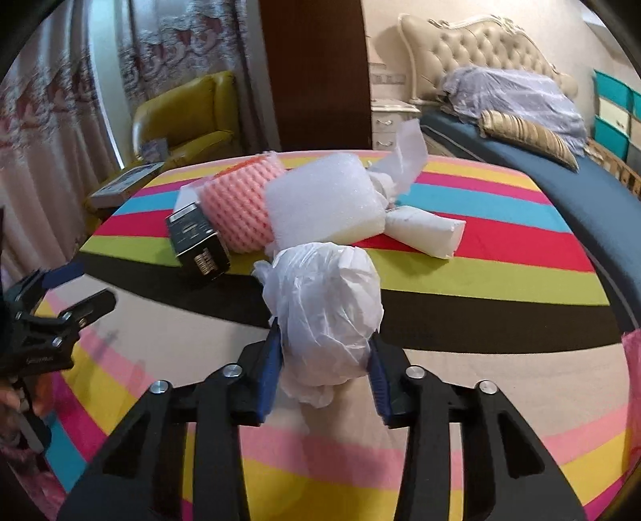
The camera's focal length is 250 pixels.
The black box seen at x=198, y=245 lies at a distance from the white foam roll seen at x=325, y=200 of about 105 millimetres.
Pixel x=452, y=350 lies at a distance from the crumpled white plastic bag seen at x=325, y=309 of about 94 millimetres.
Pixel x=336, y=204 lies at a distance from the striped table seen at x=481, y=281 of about 129 millimetres.
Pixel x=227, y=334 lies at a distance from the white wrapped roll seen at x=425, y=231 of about 164 millimetres.
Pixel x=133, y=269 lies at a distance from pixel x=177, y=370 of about 164 millimetres.
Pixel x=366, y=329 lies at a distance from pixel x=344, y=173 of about 96 millimetres.
